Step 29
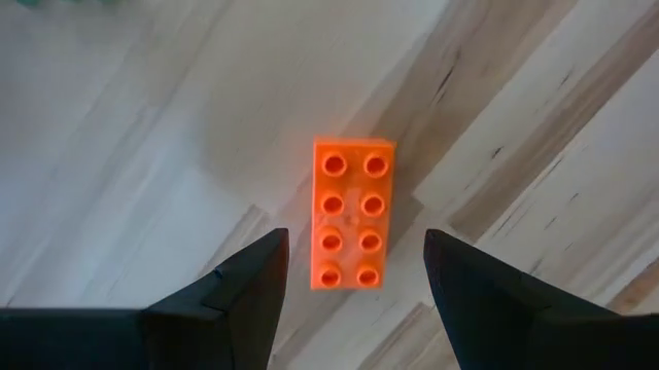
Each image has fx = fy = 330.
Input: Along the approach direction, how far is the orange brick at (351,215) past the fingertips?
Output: 1.1 inches forward.
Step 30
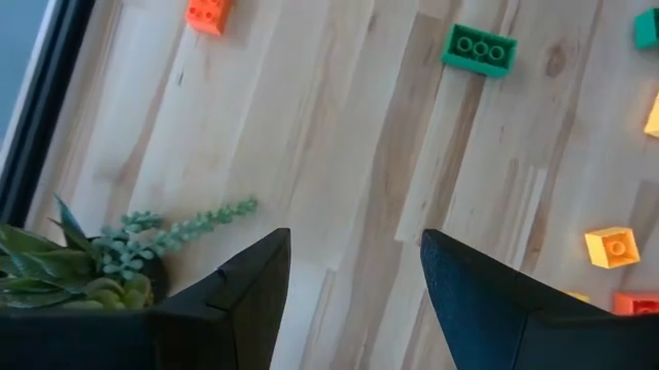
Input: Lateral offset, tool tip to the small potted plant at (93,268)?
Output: Around 7.8 inches left.
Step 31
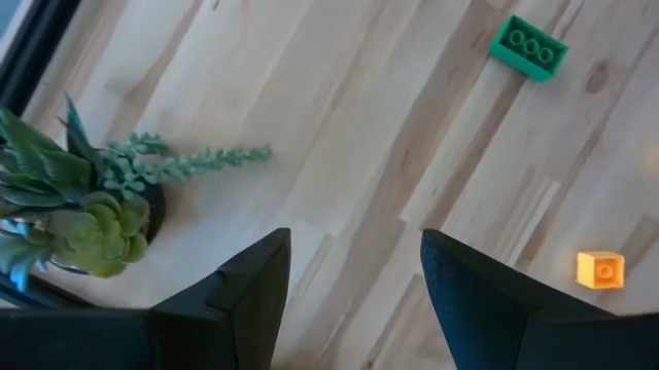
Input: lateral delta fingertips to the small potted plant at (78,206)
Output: Looks like 7.8 inches left.
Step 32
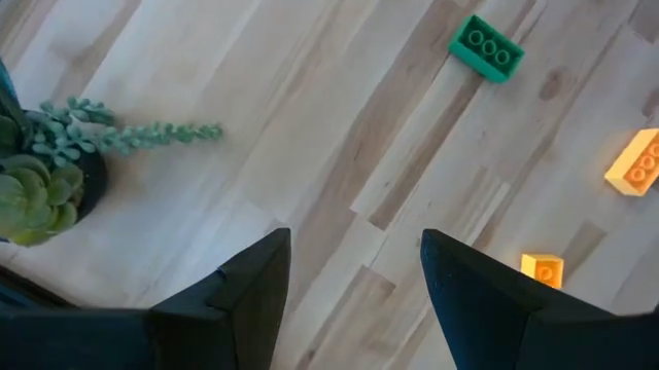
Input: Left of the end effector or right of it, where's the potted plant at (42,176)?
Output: Left, no doubt.
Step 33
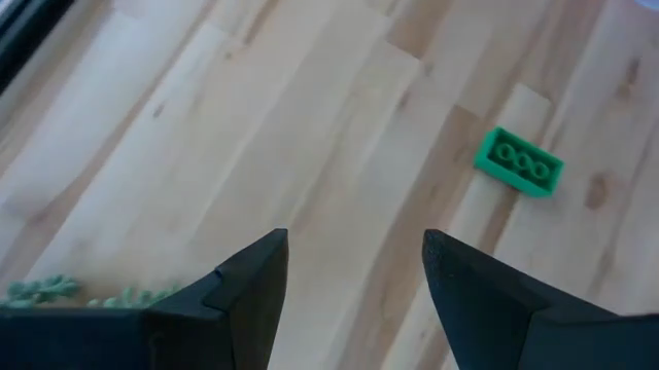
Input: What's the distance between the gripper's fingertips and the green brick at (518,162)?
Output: About 8.8 inches straight-line.
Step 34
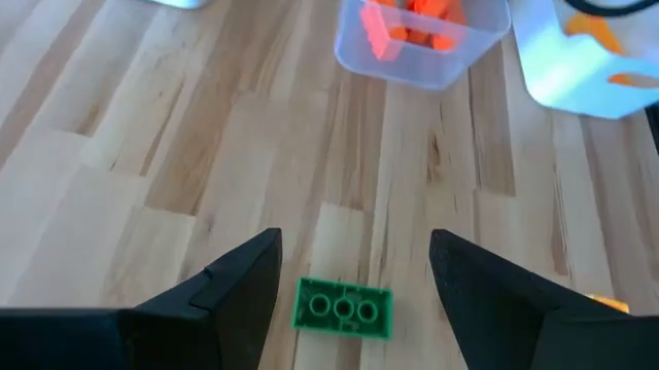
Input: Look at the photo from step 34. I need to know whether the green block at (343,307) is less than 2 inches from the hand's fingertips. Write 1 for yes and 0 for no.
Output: 0
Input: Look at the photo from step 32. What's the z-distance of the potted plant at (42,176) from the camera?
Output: 9.4 inches.
